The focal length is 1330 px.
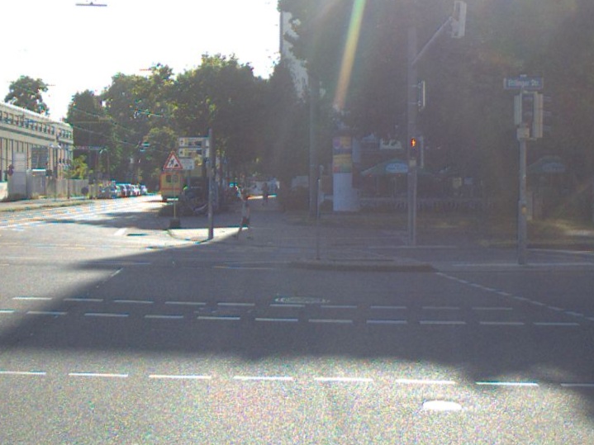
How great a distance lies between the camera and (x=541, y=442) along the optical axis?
28.5 feet

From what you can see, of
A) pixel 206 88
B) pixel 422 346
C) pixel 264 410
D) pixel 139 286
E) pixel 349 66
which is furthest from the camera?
pixel 206 88

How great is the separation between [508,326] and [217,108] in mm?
64405

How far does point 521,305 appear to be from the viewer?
18.3 m

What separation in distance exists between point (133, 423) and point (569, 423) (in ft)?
9.98

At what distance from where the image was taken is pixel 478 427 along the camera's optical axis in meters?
9.23

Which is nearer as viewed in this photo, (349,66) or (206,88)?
(349,66)

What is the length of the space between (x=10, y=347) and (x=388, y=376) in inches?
155

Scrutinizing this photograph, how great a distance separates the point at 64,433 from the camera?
863 cm

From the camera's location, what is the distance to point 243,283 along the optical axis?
21.4 m

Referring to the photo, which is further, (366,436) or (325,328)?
(325,328)

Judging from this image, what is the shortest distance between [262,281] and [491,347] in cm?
840

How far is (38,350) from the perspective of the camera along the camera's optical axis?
42.3 feet

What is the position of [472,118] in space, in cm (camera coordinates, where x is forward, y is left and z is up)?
(4768, -628, 357)

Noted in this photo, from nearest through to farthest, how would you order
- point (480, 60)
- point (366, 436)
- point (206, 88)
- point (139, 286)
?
point (366, 436) → point (139, 286) → point (480, 60) → point (206, 88)

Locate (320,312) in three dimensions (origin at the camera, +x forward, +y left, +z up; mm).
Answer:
(17195, -313, -1101)

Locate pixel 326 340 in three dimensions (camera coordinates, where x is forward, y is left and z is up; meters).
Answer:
(14.17, -0.32, -1.19)

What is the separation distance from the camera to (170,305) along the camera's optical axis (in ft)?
58.5

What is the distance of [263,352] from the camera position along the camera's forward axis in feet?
43.0

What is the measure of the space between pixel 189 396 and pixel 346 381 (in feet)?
5.13

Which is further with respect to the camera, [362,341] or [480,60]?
[480,60]

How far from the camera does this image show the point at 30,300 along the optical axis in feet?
59.2

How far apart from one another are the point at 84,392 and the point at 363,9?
136ft
